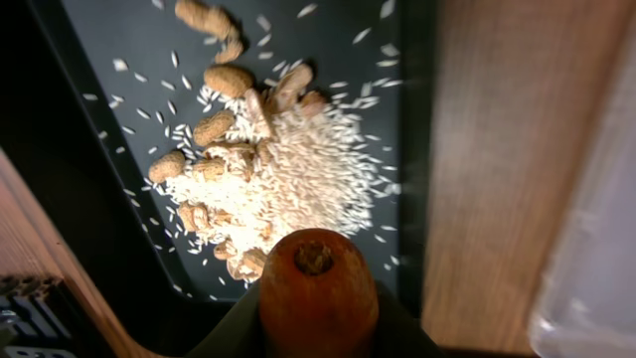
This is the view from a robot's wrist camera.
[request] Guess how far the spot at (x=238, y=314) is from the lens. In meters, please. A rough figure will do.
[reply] about 0.07 meters
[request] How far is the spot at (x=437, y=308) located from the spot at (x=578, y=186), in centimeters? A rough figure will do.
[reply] about 12 centimeters
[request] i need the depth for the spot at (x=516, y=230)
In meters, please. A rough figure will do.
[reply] about 0.18 meters
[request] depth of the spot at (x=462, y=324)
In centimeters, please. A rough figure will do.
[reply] about 23 centimeters
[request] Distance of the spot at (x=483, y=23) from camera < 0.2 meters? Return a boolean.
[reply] true
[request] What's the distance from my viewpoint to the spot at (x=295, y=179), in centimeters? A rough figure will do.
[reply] about 17 centimeters
